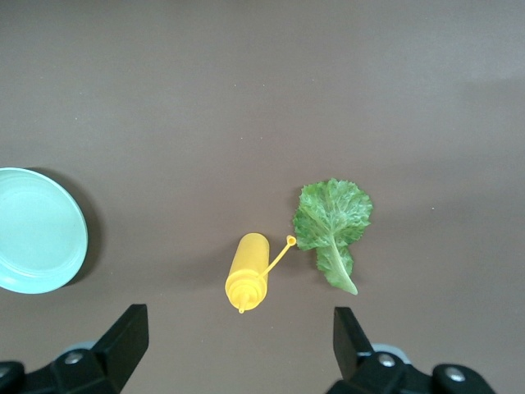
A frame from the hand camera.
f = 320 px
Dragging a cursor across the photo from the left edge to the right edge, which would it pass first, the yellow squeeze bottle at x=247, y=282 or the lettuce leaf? the yellow squeeze bottle
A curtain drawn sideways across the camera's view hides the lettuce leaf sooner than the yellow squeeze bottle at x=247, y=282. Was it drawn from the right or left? right
